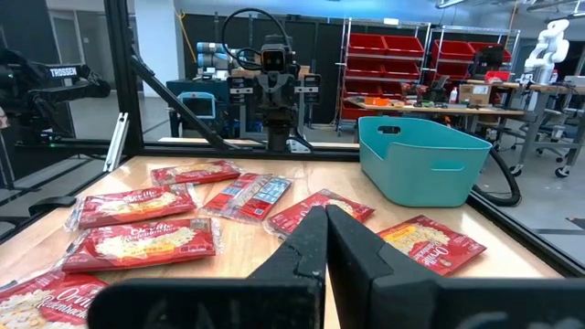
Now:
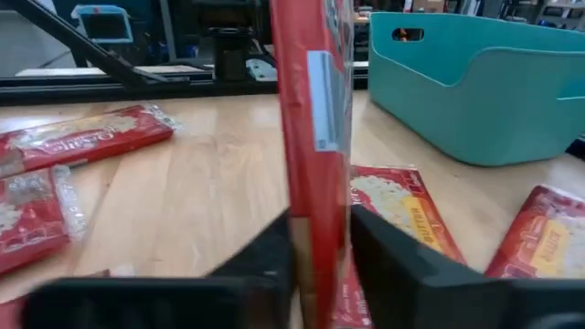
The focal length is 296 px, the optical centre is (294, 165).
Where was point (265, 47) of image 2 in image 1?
[299, 133]
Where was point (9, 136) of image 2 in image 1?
[166, 169]
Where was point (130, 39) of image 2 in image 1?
[213, 116]
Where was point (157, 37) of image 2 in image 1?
[233, 116]
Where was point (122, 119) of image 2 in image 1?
[215, 166]
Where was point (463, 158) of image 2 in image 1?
[393, 200]
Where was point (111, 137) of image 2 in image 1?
[209, 174]
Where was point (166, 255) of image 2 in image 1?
[231, 218]
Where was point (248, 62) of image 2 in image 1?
[288, 141]
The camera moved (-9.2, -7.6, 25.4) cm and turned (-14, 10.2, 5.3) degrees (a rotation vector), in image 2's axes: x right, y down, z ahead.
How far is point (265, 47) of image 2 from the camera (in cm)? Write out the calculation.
Same point in image 1: (299, 133)
Lens distortion: small
Without the rotation = (299, 133) rotated by (14, -10.2, -5.3) degrees = (238, 57)
Disparity in x = 238 - 265 = -27 px
Pixels from centre = 238 - 294 = -56 px
Depth = (focal length × move right - pixels from centre × move ahead) / disparity = (296 × (-9.2) - (-56) × 25.4) / (-27) = (-2723.2 - (-1422.4)) / (-27) = -1300.8 / (-27) = 48.2 cm
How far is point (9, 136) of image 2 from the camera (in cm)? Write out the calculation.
Same point in image 1: (166, 169)
Lens distortion: small
Without the rotation = (166, 169) rotated by (14, -10.2, -5.3) degrees = (91, 108)
Disparity in x = 91 - 9 = 82 px
Pixels from centre = 91 - 294 = -203 px
Depth = (focal length × move right - pixels from centre × move ahead) / disparity = (296 × (-9.2) - (-203) × 25.4) / 82 = (-2723.2 - (-5156.2)) / 82 = 2433 / 82 = 29.7 cm
